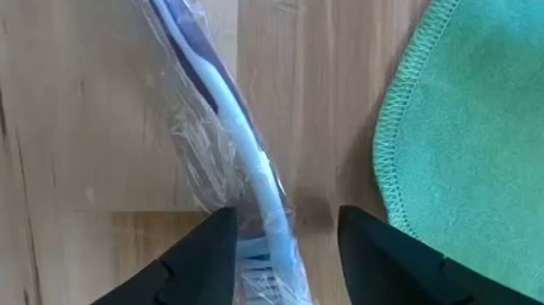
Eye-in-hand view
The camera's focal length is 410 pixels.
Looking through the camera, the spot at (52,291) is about 0.096m away.
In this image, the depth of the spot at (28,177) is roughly 0.091m.
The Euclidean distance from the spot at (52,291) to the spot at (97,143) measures 0.038m.
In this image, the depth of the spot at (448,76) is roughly 0.099m.
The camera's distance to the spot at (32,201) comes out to 0.092m.
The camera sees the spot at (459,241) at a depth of 0.106m.
